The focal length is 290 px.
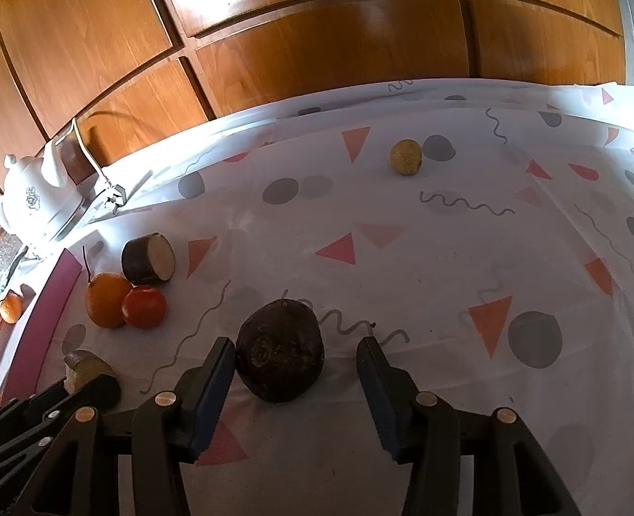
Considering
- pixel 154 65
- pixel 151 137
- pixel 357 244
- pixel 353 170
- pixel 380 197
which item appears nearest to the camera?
pixel 357 244

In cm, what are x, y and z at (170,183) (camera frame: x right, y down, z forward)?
(-15.4, -8.0, 26.9)

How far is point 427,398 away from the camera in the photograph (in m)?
0.077

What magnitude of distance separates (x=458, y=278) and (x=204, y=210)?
0.207 meters

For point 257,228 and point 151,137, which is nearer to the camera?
point 257,228

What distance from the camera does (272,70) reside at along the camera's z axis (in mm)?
321

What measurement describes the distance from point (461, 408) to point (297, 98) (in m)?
0.367

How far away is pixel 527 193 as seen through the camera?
166mm

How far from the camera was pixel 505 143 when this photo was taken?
0.203m

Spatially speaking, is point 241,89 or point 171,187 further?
point 241,89

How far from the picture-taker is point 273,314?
0.113 metres

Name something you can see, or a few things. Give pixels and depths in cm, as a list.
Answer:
- small yellow fruit (405, 157): 19.9 cm
- dark round fruit (280, 350): 10.4 cm

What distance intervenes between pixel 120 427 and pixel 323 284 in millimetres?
121

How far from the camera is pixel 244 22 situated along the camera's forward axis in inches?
10.73

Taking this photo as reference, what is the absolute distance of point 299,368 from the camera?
10.3 centimetres

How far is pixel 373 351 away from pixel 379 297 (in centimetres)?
4.1

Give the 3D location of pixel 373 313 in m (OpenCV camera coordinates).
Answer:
(0.027, 0.027, 0.136)

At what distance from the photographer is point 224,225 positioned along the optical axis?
0.710 ft
